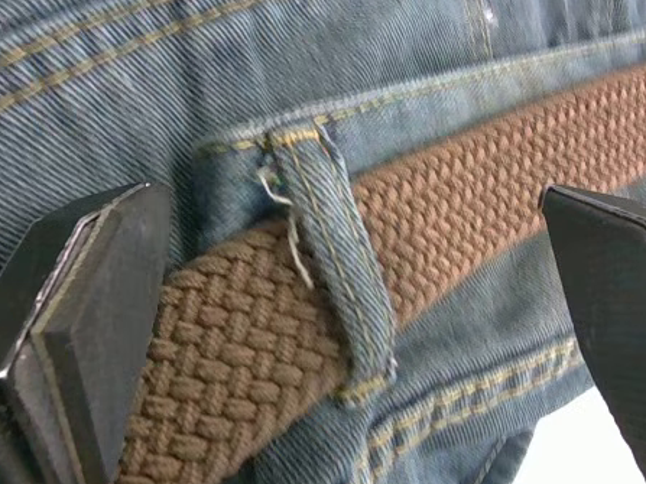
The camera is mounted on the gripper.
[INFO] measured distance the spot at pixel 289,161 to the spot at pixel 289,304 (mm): 25
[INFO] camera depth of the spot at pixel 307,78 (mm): 116
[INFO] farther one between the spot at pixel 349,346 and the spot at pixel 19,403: spot at pixel 349,346
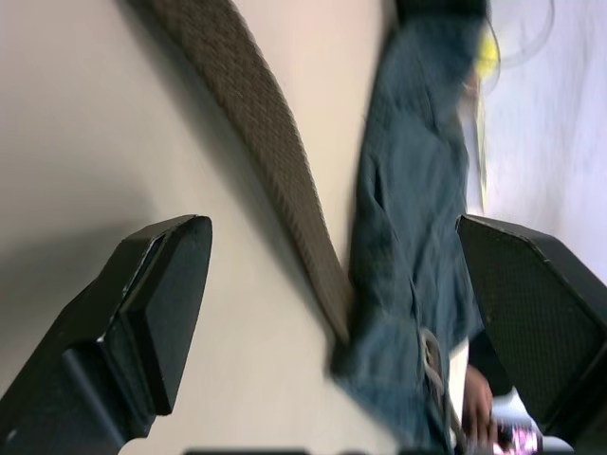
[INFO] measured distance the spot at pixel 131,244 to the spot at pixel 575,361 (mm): 81
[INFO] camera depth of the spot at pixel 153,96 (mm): 103
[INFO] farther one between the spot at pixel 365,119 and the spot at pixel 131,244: spot at pixel 365,119
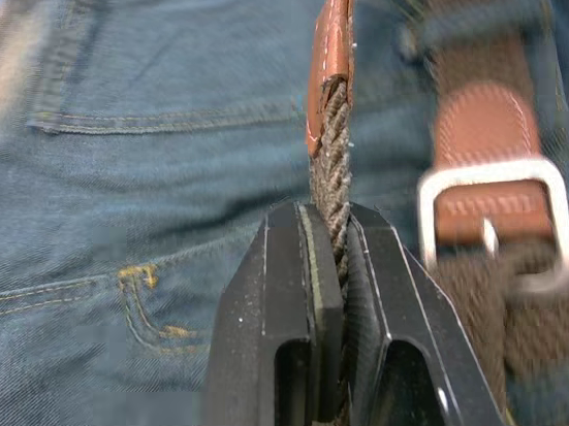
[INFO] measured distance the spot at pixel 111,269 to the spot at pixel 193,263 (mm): 42
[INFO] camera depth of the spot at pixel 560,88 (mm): 148
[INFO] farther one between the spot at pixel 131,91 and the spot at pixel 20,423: spot at pixel 131,91
